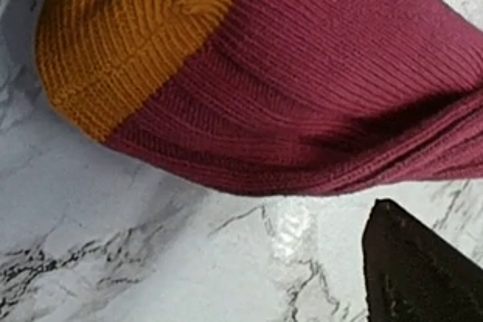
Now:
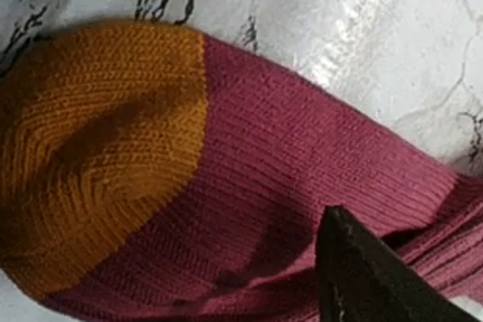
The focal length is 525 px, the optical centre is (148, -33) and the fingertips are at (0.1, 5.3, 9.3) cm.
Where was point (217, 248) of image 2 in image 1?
[267, 65]
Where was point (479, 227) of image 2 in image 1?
out of view
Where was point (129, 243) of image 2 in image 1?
[187, 65]
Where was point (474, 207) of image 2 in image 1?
out of view
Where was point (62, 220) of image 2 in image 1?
[127, 32]
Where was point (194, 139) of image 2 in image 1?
out of view
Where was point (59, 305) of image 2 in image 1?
[123, 140]
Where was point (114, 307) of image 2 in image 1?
[176, 136]
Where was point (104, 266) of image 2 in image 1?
[165, 89]
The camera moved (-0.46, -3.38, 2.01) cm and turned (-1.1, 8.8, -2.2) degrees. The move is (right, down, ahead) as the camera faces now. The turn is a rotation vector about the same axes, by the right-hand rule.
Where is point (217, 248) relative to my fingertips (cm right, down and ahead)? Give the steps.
Match in image 1: (267, 65)
Lens distortion: too large to triangulate
Estimated depth ≈ 9.8 cm
Right of the camera ≈ 1.4 cm
Down from the camera ≈ 5.8 cm
Offset = (right, down, depth) − fingertips = (1.4, 5.8, 9.8) − (0.1, 5.3, 9.3) = (1.3, 0.5, 0.5) cm
Between the fingers? yes
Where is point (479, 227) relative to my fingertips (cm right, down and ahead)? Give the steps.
Match in image 1: out of view, so can't triangulate
Estimated depth ≈ 11.6 cm
Right of the camera ≈ 9.4 cm
Down from the camera ≈ 7.4 cm
Offset = (right, down, depth) − fingertips = (9.4, 7.4, 11.6) − (0.1, 5.3, 9.3) = (9.3, 2.1, 2.3) cm
Between the fingers? no
